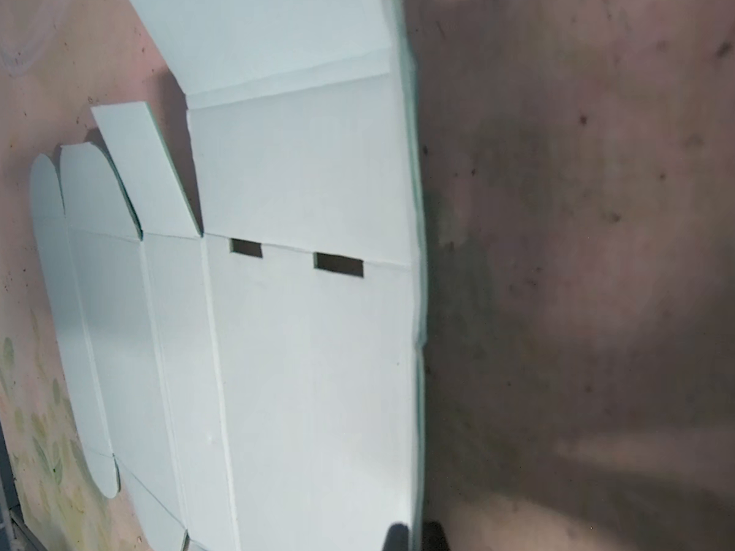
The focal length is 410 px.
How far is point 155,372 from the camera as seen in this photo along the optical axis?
0.215 m

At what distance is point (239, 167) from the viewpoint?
0.142 metres

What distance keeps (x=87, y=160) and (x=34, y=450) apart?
36.6 centimetres

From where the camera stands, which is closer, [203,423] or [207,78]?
[207,78]

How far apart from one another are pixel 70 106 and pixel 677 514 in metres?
0.312

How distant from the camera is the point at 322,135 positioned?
4.52 inches

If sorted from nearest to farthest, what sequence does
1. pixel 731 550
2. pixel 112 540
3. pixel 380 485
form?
pixel 731 550
pixel 380 485
pixel 112 540

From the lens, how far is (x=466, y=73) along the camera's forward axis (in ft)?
0.317

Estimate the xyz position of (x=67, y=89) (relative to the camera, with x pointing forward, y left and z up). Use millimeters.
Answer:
(251, 160, 93)

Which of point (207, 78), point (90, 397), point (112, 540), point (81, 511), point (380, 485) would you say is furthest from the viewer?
point (81, 511)

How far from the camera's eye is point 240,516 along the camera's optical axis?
0.179 meters

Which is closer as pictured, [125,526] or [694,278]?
[694,278]

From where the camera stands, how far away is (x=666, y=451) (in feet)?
0.250

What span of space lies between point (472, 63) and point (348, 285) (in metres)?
0.060

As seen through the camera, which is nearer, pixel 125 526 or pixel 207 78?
pixel 207 78

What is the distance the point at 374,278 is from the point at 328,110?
43mm

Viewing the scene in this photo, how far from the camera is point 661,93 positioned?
0.073m

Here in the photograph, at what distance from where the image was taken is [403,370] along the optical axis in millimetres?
109

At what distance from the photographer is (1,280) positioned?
419mm

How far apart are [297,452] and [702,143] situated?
5.36 inches

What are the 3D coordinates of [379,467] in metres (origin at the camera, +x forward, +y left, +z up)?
(0.118, -0.004, -0.053)

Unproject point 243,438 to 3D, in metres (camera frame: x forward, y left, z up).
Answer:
(0.166, 0.048, -0.061)
